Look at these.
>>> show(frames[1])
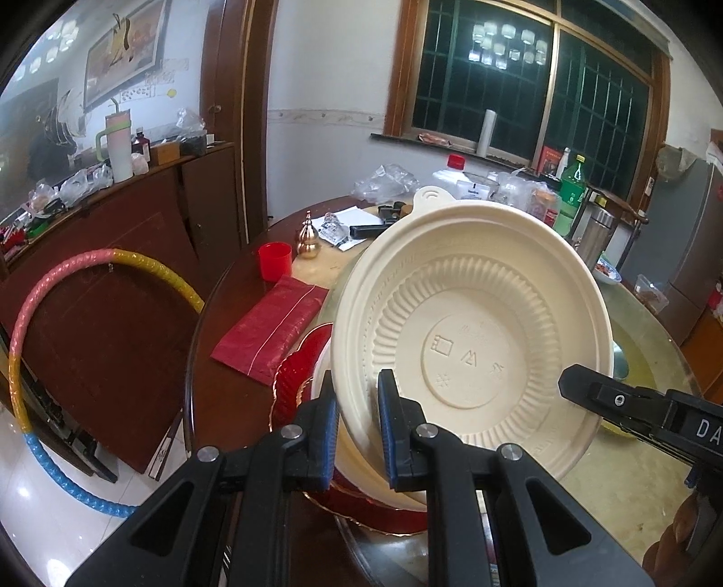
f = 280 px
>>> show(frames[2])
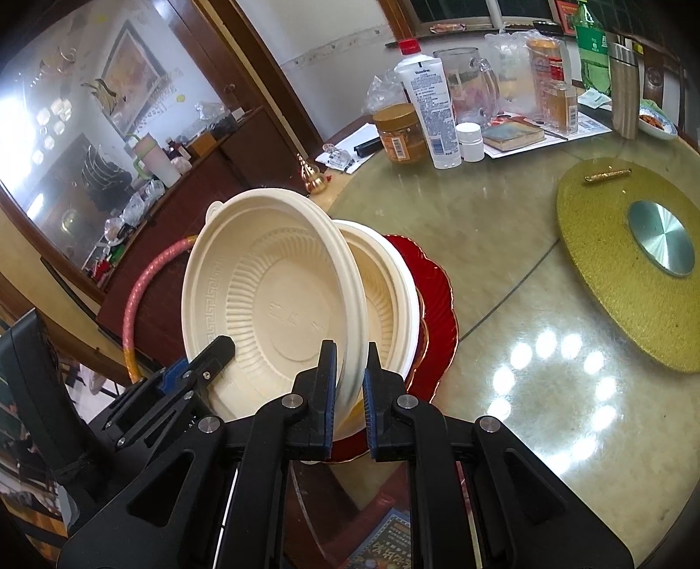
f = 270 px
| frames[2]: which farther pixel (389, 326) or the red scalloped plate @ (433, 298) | the red scalloped plate @ (433, 298) |
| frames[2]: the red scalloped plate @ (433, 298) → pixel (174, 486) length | 18.7 cm |
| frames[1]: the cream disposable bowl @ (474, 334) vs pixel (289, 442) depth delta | 7.5 cm |
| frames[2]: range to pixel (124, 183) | 77.0 cm |
